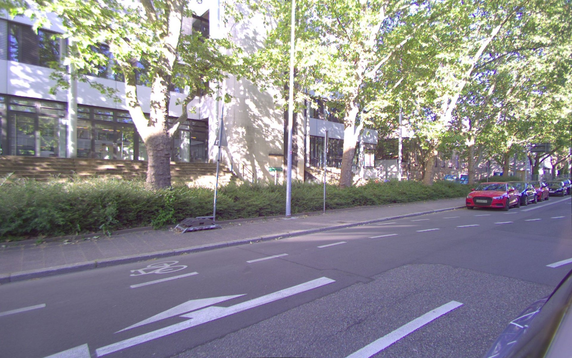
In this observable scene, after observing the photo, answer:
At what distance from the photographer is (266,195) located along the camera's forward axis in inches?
429

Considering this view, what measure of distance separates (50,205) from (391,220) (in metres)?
10.2

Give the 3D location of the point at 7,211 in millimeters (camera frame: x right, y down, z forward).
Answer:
(-5639, 720, 6074)

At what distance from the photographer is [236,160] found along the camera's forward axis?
1906 centimetres

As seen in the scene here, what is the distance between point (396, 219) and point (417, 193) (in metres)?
7.17

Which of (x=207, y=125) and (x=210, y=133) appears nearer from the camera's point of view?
(x=210, y=133)

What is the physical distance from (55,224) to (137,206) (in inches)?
65.9

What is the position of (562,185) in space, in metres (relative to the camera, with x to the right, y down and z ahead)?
(25.94, 0.86, 27.42)

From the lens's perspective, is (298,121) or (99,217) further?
(298,121)

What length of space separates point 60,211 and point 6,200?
3.11 feet

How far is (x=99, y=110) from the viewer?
22216 millimetres

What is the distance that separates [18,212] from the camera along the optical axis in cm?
613

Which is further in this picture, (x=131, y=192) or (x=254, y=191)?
(x=254, y=191)

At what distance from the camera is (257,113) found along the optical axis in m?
19.6

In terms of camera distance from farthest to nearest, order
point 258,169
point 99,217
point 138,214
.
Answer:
point 258,169
point 138,214
point 99,217

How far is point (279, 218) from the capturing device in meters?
10.2

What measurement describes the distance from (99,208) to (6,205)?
5.54 ft

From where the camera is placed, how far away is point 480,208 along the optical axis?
1536cm

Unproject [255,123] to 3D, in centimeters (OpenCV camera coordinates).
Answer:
(-175, -329, 1950)

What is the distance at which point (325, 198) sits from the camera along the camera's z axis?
1208cm

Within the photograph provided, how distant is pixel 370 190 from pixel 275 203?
6.00m

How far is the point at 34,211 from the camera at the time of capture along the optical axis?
6.34 meters

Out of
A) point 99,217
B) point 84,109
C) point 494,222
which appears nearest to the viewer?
point 99,217
